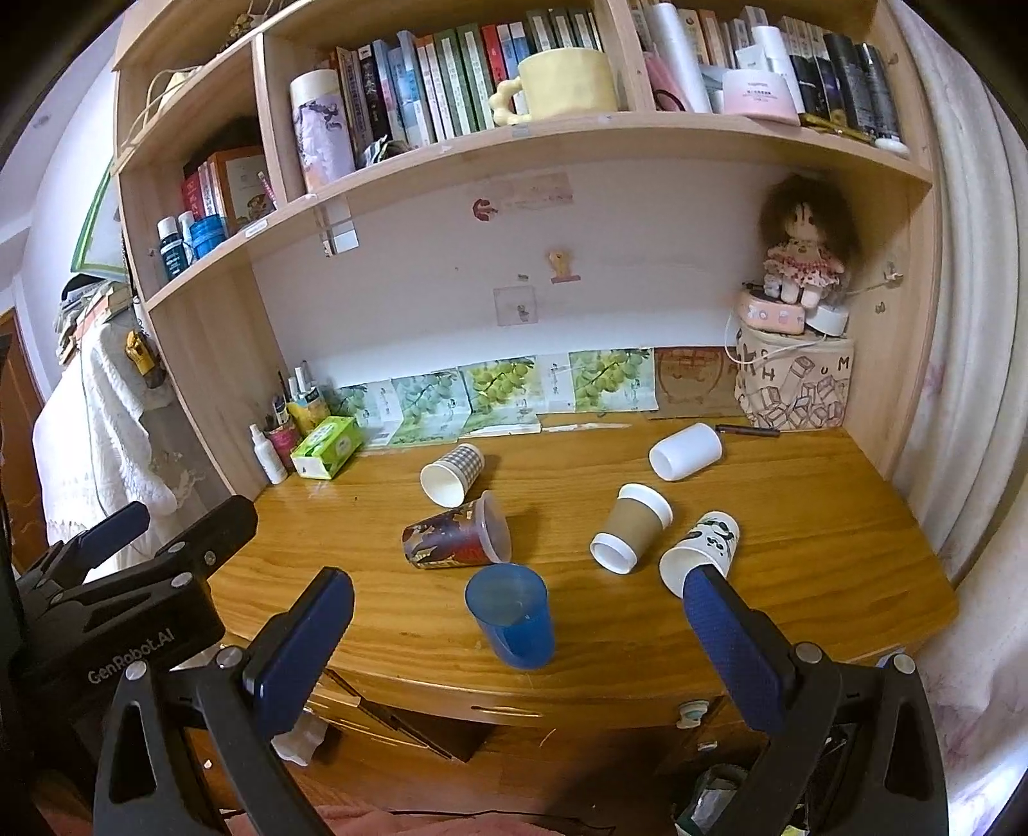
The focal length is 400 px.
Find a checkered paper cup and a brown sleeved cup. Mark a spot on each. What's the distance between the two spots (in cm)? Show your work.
Checkered paper cup: pixel (451, 474), depth ≈ 53.4 cm
Brown sleeved cup: pixel (633, 529), depth ≈ 39.9 cm
Offset across the image ≈ 21.7 cm
Depth offset = 53.4 − 39.9 = 13.5 cm
Total distance = √(offset across the image² + depth offset²) = √(21.7² + 13.5²) = 25.6 cm
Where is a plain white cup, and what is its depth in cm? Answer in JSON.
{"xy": [685, 452], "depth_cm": 49.8}
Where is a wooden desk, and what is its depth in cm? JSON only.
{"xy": [804, 554], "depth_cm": 37.0}
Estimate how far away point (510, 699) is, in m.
0.33
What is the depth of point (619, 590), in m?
0.40
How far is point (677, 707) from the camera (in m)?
0.31
